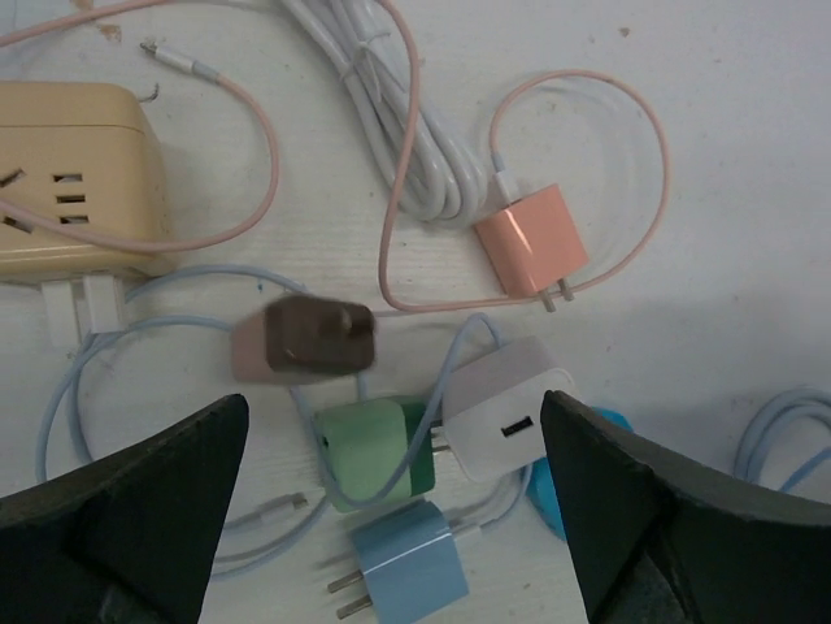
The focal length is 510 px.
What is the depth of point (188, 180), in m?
0.214
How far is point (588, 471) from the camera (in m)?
0.109
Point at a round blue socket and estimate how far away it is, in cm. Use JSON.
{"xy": [540, 493], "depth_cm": 25.0}
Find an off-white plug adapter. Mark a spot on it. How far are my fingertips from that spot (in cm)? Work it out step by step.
Where the fingertips would meet: at (395, 400), depth ~ 14.8 cm
Off-white plug adapter: at (491, 403), depth ~ 19.4 cm
Forward = object depth - fingertip depth = 19.4 - 14.8 = 4.6 cm
Right of the fingertips ~ 3.4 cm
Down from the fingertips ~ 0.9 cm
Distance = sqrt(forward**2 + right**2 + down**2) = sqrt(4.6**2 + 3.4**2 + 0.9**2) = 5.8 cm
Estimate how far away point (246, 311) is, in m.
0.220
